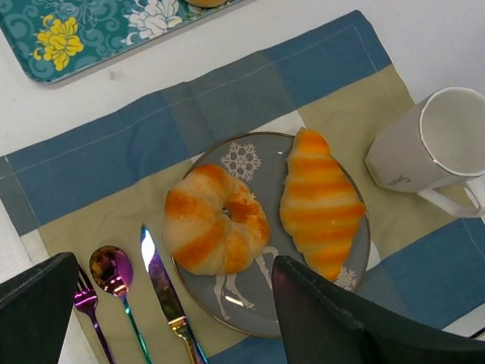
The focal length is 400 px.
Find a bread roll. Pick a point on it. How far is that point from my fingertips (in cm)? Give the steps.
Where the fingertips would meet: at (174, 262), depth ≈ 14.9 cm
Bread roll: at (322, 211), depth ≈ 37.5 cm
Ahead = object depth - fingertip depth = 37.5 - 14.9 = 22.6 cm
Right of the fingertips ≈ 13.1 cm
Down from the fingertips ≈ -2.2 cm
Distance = √(ahead² + right² + down²) = √(22.6² + 13.1² + (-2.2)²) = 26.2 cm
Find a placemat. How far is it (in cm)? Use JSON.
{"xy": [331, 81], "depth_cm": 45.7}
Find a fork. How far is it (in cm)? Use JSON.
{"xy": [86, 301], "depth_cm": 39.2}
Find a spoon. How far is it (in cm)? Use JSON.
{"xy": [110, 267], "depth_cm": 38.1}
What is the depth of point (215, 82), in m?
0.444
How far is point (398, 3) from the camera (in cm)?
48.6
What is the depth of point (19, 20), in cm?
43.1
